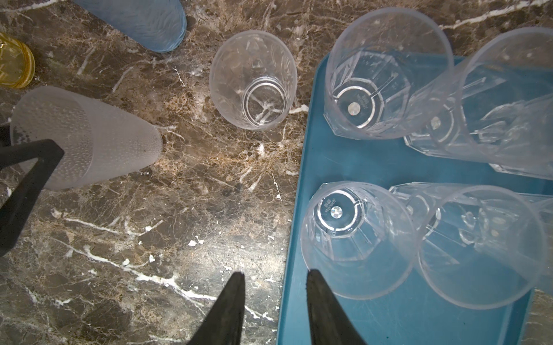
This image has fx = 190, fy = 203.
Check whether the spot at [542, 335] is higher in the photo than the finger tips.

No.

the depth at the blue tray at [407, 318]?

The camera is 23.5 cm from the blue tray.

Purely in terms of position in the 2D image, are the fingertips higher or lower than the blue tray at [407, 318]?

In the 2D image, the fingertips appear higher than the blue tray at [407, 318].

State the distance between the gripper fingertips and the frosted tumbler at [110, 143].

Approximately 17.4 cm.

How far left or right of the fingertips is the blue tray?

Maybe 16.0 cm right.

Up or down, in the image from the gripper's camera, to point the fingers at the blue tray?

Move the hand down.

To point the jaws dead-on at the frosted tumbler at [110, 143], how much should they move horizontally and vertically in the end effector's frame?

It's 14.2 cm left and 3.4 cm up.

